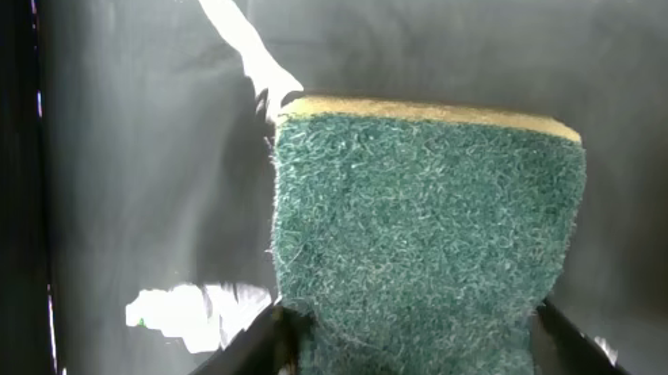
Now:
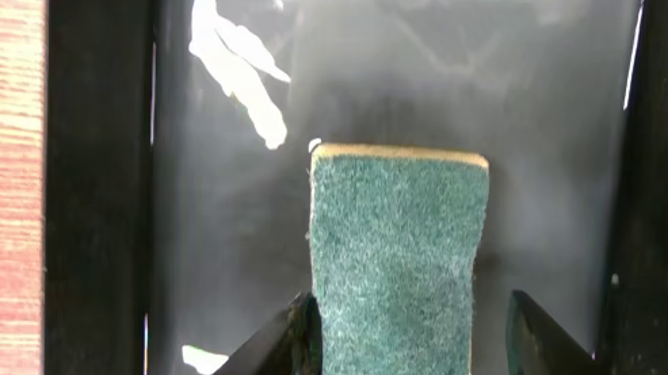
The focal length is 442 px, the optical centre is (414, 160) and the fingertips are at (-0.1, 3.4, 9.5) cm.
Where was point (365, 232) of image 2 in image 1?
[365, 247]
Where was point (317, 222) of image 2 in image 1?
[284, 229]
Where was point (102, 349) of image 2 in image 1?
out of view
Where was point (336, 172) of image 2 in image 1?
[316, 144]
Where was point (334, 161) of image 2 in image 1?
[311, 126]
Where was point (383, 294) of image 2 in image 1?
[395, 351]
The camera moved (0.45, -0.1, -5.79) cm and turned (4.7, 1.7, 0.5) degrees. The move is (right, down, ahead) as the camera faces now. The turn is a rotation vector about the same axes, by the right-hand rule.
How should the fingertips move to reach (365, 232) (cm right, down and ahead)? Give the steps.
Match in image 1: (365, 247)
Lens distortion: small
Without the rotation = (365, 247) rotated by (-4.7, -1.7, -0.5) degrees = (351, 286)
Shift in y = 286 − 232 = 54 px
Pixels from centre = 286 − 160 = 126 px
Depth = (focal length × move down − pixels from centre × move ahead) ÷ shift = (442 × (-0.1) − 126 × (-5.79)) ÷ 54 = (-44.2 − (-729.54)) ÷ 54 = 685.34 ÷ 54 = 12.7 cm
Right of the camera = (x − centre x) × depth ÷ focal length = (365 − 414) × 12.7 ÷ 442 = -1.4 cm
Down from the camera = (y − centre y) × depth ÷ focal length = (232 − 160) × 12.7 ÷ 442 = 2.1 cm
From the fingertips = (right, down, depth) − fingertips = (-1.4, 2.1, 12.7) − (-0.1, 3.4, 9.5) = (-1.3, -1.3, 3.2) cm
Would closing now pinch that exact spot? no
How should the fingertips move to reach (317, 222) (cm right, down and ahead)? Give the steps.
Match in image 1: (284, 229)
Lens distortion: small
Without the rotation = (284, 229) rotated by (-4.7, -1.7, -0.5) degrees = (268, 269)
Shift in x = 268 − 317 = -49 px
Pixels from centre = 268 − 414 = -146 px
Depth = (focal length × move right − pixels from centre × move ahead) ÷ shift = (442 × 0.45 − (-146) × (-5.79)) ÷ (-49) = (198.9 − 845.34) ÷ (-49) = -646.44 ÷ (-49) = 13.2 cm
Right of the camera = (x − centre x) × depth ÷ focal length = (317 − 414) × 13.2 ÷ 442 = -2.9 cm
Down from the camera = (y − centre y) × depth ÷ focal length = (222 − 160) × 13.2 ÷ 442 = 1.9 cm
From the fingertips = (right, down, depth) − fingertips = (-2.9, 1.9, 13.2) − (-0.1, 3.4, 9.5) = (-2.8, -1.5, 3.7) cm
Would closing now pinch that exact spot? no
